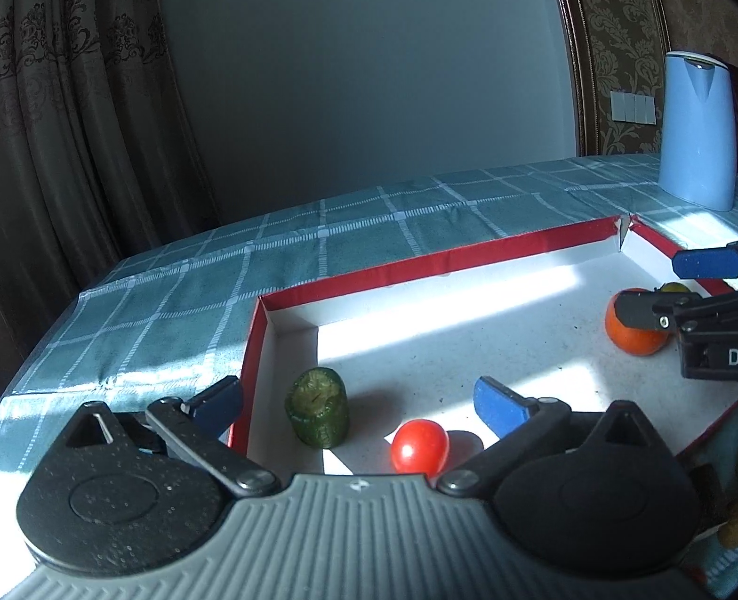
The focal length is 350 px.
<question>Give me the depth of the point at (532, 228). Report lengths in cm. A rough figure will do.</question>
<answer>33</answer>
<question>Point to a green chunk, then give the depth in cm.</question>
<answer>(318, 407), 16cm</answer>
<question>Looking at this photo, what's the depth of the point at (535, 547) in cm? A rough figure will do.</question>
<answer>4</answer>
